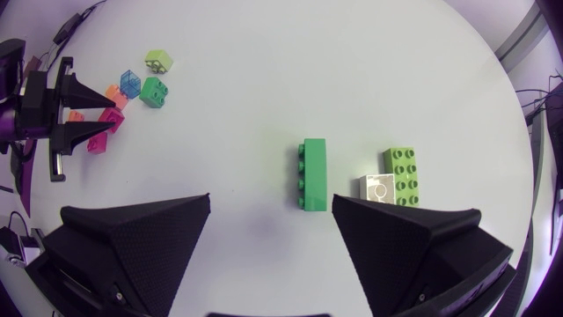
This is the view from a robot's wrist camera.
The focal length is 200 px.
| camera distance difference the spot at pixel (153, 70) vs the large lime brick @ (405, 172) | 0.072 m |
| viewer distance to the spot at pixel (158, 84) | 0.218 m |
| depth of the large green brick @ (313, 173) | 0.165 m |
